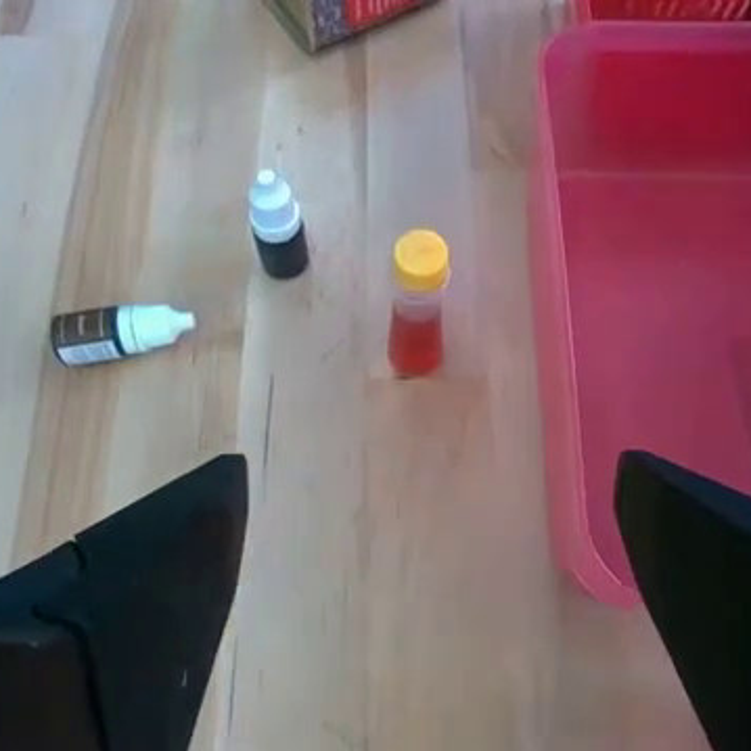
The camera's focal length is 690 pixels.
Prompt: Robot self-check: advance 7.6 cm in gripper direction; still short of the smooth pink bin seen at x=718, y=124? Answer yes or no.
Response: Yes.

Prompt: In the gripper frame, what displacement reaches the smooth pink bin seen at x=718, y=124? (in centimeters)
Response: 11.5 cm right, 5.3 cm up, 17.9 cm forward.

